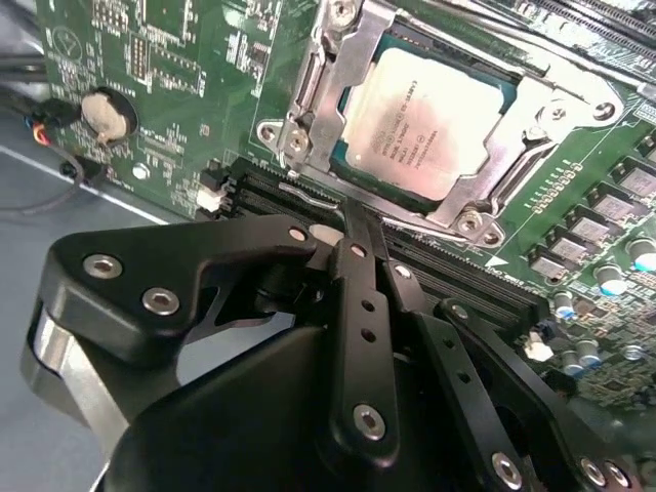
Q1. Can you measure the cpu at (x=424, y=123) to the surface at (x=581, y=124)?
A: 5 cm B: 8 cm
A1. A

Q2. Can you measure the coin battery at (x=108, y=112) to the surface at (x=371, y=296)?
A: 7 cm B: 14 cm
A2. B

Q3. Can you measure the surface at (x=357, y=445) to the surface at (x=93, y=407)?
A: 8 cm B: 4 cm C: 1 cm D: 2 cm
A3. B

